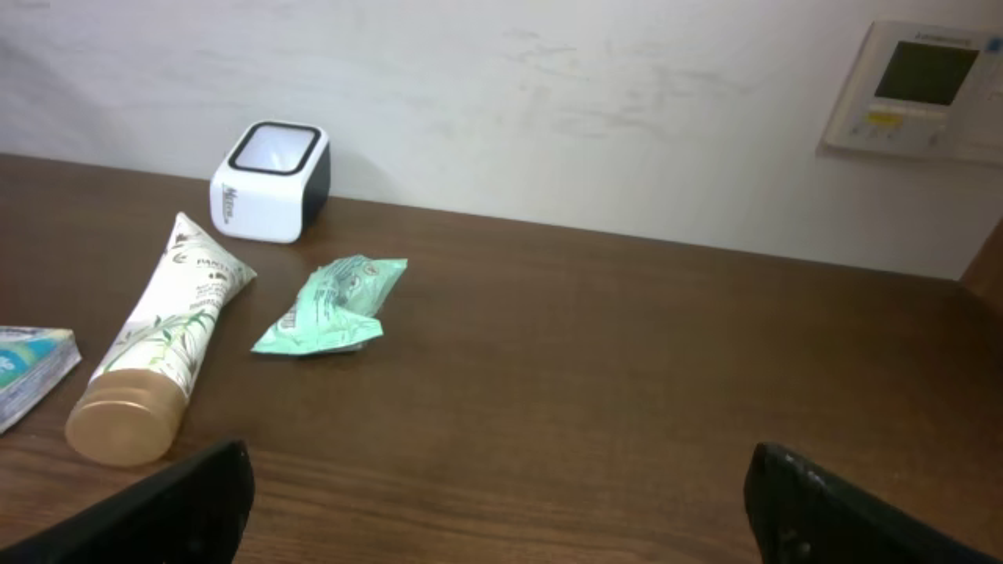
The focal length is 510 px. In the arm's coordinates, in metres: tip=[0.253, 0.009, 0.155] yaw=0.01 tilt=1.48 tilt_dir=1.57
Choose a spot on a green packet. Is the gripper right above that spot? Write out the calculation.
Green packet: at (329, 323)
Going straight down, the gripper lands: below the picture
Error right in the picture: about -0.102 m
Error up in the picture: about 0.224 m
Picture right, in the arm's axes = (cos(yaw), sin(yaw)) = (cos(0.01), sin(0.01)) = (1.000, 0.010)
Picture up, in the arm's axes = (-sin(yaw), cos(yaw)) = (-0.010, 1.000)
Move = error right * picture right + error up * picture up = -0.102 * (1.000, 0.010) + 0.224 * (-0.010, 1.000) = (-0.104, 0.223) m
New position = tip + move = (0.253, 0.009) + (-0.104, 0.223) = (0.149, 0.232) m
Distance to move = sqrt((-0.104)^2 + 0.223^2) = 0.246 m
Lined up (within 0.02 m)? 0.246 >= 0.02, so no
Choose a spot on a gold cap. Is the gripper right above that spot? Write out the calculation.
Gold cap: at (123, 422)
Going straight down, the gripper lands: below the picture
Error right in the picture: about -0.184 m
Error up in the picture: about 0.128 m
Picture right, in the arm's axes = (cos(yaw), sin(yaw)) = (cos(0.01), sin(0.01)) = (1.000, 0.010)
Picture up, in the arm's axes = (-sin(yaw), cos(yaw)) = (-0.010, 1.000)
Move = error right * picture right + error up * picture up = -0.184 * (1.000, 0.010) + 0.128 * (-0.010, 1.000) = (-0.185, 0.126) m
New position = tip + move = (0.253, 0.009) + (-0.185, 0.126) = (0.068, 0.135) m
Distance to move = sqrt((-0.185)^2 + 0.126^2) = 0.224 m
Lined up (within 0.02 m)? 0.224 >= 0.02, so no
